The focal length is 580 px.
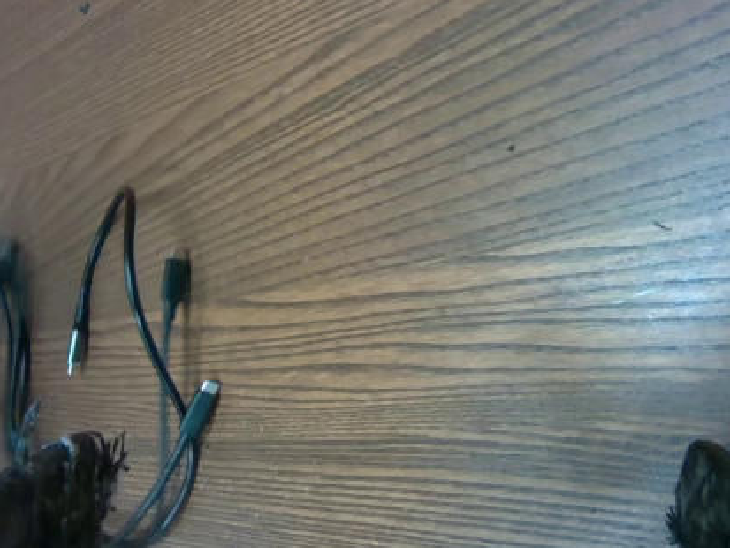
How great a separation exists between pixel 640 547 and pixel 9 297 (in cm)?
44.6

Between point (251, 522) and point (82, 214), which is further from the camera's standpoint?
point (82, 214)

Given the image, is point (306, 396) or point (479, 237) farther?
point (306, 396)

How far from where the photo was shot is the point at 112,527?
360mm

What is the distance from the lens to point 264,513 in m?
0.291

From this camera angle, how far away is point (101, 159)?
38.9 centimetres

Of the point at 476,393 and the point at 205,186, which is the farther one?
the point at 205,186

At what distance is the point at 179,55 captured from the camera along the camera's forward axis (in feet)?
1.142

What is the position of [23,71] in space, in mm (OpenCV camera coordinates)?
(-264, -157, 456)

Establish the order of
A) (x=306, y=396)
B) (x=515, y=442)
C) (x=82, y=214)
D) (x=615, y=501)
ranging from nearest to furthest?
(x=615, y=501) < (x=515, y=442) < (x=306, y=396) < (x=82, y=214)

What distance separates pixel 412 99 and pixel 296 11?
9.3 cm

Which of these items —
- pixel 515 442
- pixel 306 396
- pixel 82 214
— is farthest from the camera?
pixel 82 214

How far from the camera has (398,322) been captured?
0.827 ft

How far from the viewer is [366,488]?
0.257 m

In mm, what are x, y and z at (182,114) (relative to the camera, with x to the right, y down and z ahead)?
(-107, -95, 343)

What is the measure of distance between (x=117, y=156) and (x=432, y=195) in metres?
0.235

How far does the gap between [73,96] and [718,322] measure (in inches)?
16.60

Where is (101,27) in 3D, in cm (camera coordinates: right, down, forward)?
(-18.0, -16.9, 39.9)

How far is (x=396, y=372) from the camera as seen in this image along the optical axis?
0.824ft

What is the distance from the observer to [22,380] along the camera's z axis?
426 millimetres

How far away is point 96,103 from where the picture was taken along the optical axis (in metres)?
0.396

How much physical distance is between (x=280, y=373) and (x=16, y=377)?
0.253 m

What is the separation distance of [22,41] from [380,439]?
429 mm
